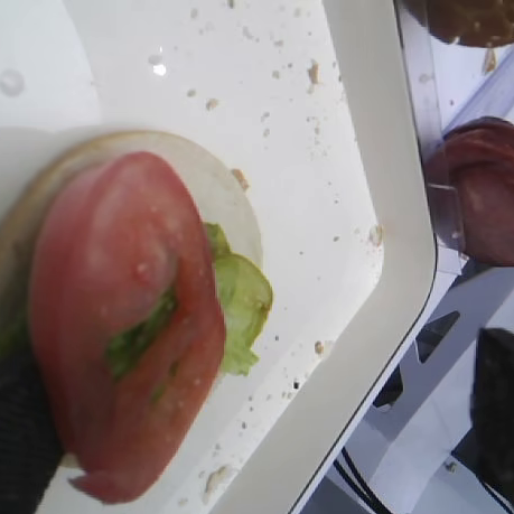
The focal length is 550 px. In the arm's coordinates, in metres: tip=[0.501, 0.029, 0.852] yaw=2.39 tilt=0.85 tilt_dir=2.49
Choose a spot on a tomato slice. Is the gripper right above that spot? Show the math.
Tomato slice: pixel (125, 335)
Spot straight below the gripper: (203, 337)
Offset right in the image ≈ -0.023 m
Offset up in the image ≈ 0.010 m
Image right, in the arm's axes = (cos(yaw), sin(yaw)) = (cos(2.39), sin(2.39)) = (-0.731, 0.683)
Image up, in the arm's axes = (-sin(yaw), cos(yaw)) = (-0.683, -0.731)
Move = offset right × image right + offset up × image up = -0.023 × (-0.731, 0.683) + 0.010 × (-0.683, -0.731) = (0.010, -0.023) m
New position = tip + move = (0.501, 0.029) + (0.010, -0.023) = (0.511, 0.006) m
Length of the move = √(0.010² + (-0.023)²) = 0.025 m
Lined up (within 0.02 m)? 0.025 ≥ 0.02, so no
